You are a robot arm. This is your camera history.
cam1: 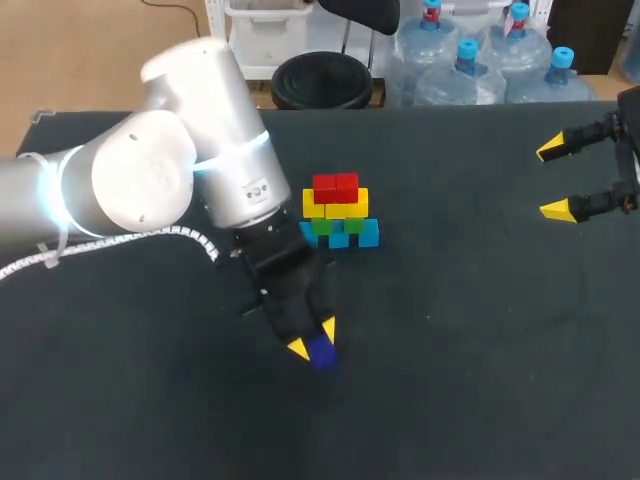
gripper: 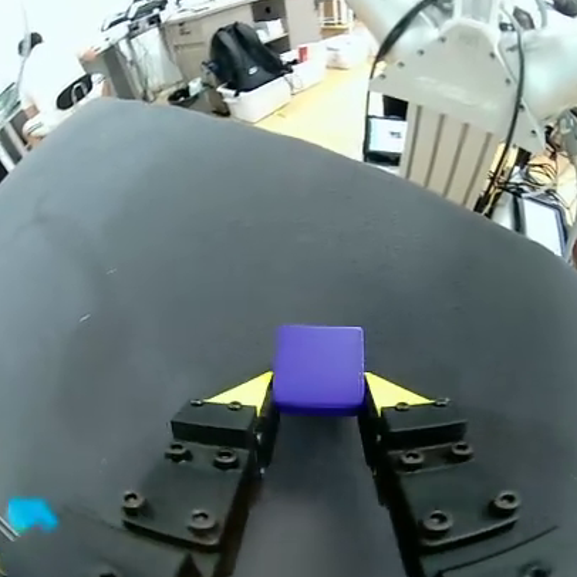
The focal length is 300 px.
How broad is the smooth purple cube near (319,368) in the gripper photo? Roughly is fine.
about 30 millimeters

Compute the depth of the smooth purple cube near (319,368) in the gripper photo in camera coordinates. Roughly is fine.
about 94 millimeters

